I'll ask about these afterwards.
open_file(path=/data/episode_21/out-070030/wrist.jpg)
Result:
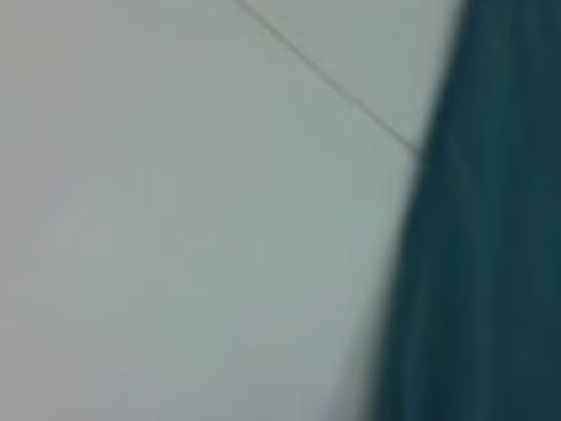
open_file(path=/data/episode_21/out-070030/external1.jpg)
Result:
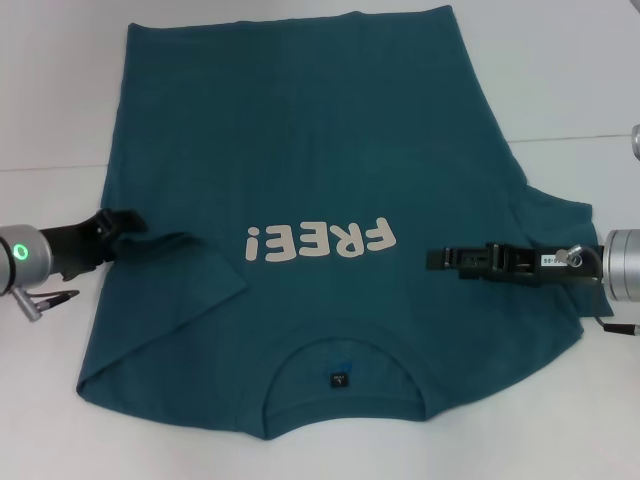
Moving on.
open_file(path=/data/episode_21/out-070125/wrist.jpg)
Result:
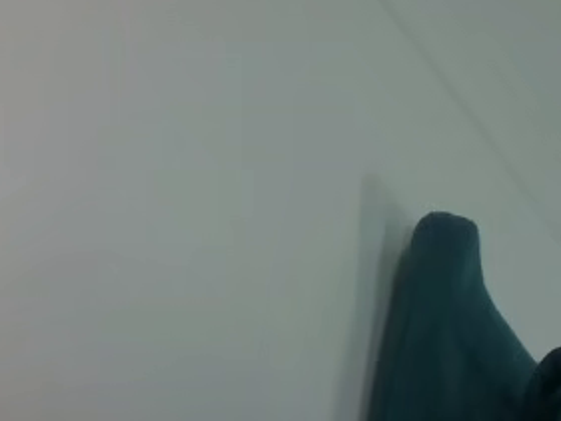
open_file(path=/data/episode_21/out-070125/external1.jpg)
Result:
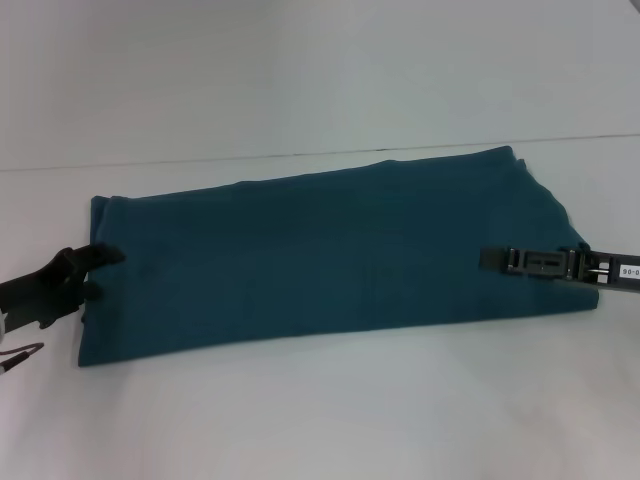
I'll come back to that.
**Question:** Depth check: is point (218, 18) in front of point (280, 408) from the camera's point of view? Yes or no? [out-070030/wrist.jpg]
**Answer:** no

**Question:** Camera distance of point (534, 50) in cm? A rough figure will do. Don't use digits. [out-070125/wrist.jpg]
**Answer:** forty centimetres

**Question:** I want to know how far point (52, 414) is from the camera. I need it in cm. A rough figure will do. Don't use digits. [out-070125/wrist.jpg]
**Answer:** eighteen centimetres

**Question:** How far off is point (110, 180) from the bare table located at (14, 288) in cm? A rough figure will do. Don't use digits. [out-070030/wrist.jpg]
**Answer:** three centimetres

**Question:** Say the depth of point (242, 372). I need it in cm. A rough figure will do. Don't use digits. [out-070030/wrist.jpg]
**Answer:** twenty-two centimetres

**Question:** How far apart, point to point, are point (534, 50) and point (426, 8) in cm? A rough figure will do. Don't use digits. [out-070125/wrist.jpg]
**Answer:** seven centimetres

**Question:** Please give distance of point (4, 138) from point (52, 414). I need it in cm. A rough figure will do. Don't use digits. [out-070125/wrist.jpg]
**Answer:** four centimetres

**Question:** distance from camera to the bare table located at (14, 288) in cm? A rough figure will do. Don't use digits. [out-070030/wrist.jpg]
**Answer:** twenty centimetres

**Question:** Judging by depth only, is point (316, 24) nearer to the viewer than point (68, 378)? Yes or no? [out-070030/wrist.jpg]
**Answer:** no

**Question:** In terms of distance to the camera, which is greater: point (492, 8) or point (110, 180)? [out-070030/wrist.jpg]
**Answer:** point (492, 8)

